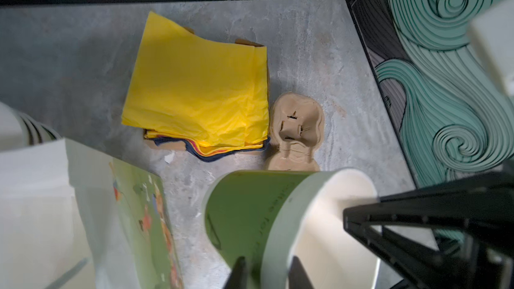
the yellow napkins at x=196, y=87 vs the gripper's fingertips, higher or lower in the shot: higher
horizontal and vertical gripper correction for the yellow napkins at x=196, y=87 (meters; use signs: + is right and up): [-0.124, 0.008]
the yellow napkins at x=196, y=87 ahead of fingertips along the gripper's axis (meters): 0.323
